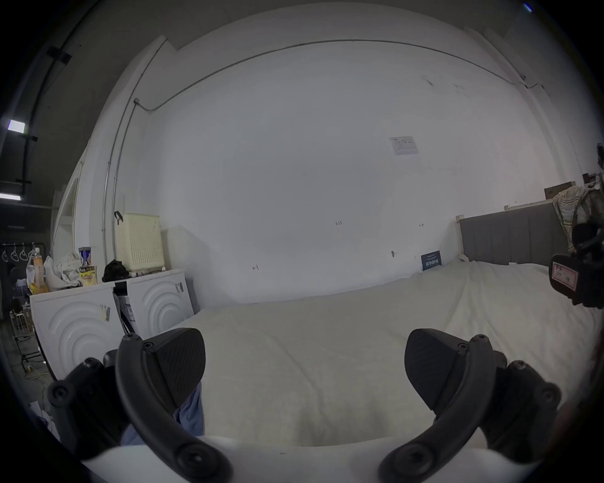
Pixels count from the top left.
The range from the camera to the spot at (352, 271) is 46.6 inches.
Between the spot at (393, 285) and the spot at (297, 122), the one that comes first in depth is the spot at (393, 285).
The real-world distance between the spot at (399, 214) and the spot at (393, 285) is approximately 20.1 inches.
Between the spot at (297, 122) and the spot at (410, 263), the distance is 54.7 inches.
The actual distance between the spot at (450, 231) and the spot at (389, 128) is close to 37.3 inches.
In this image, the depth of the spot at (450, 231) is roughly 42.6 inches.
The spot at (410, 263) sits 44.4 inches from the camera.
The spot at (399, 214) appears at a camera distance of 45.1 inches.
